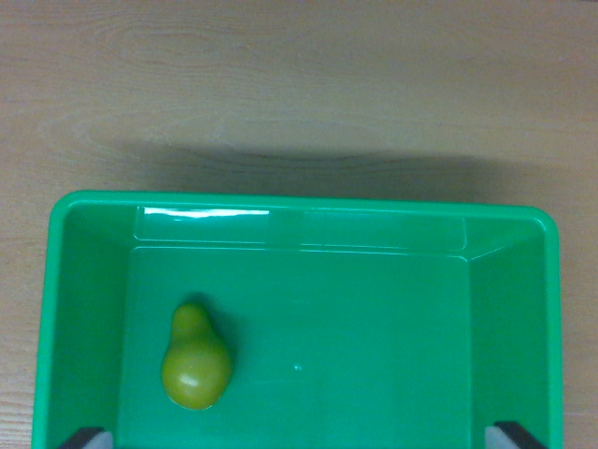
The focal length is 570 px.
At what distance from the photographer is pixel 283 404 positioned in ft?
1.836

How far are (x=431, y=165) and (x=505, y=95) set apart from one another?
109mm

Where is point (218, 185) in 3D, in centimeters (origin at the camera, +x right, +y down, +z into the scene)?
(-8.7, -4.6, 58.3)

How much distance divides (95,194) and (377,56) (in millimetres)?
326

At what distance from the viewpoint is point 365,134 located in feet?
1.950

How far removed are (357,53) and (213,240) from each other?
247mm

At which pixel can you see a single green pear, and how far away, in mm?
(196, 360), 500 mm

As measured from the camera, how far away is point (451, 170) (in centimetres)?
59.5

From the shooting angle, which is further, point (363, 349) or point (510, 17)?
point (510, 17)

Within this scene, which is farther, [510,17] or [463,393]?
[510,17]

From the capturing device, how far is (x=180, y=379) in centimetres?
49.8

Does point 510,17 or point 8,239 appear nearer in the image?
point 8,239

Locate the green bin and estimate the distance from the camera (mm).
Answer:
[299,201], 450 mm

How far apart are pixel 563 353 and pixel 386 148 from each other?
0.897 ft

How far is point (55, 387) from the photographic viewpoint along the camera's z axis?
1.443 ft

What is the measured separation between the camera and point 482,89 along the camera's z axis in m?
0.605

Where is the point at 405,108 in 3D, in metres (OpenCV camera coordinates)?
(0.107, -0.128, 0.599)

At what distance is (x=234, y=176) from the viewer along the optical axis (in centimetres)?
58.4

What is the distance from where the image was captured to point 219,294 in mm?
567
